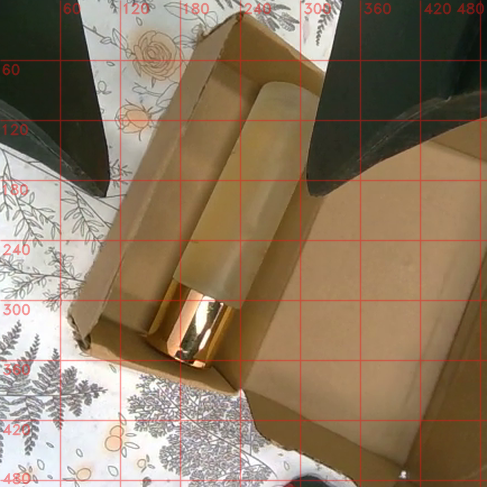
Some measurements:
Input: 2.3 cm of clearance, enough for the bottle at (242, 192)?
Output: No
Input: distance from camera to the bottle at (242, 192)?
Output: It's 25.1 cm away.
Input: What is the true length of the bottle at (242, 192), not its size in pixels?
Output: I make the bottle at (242, 192) about 16.6 cm.
